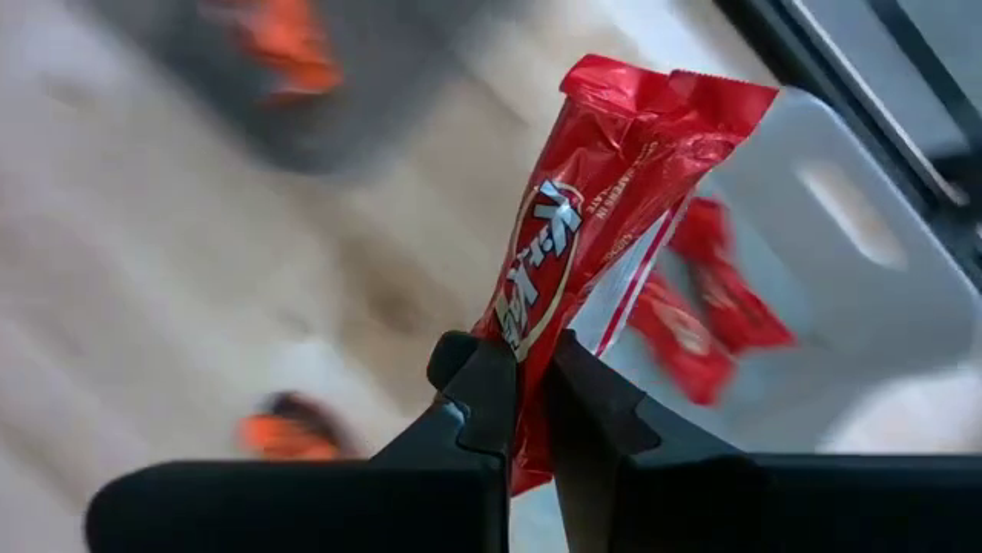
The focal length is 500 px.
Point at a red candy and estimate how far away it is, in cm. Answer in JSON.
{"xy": [694, 360], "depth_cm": 24.7}
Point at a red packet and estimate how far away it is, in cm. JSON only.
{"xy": [649, 128], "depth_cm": 8.5}
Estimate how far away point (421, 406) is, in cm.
24.6
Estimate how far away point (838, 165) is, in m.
0.203
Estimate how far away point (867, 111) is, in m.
0.262
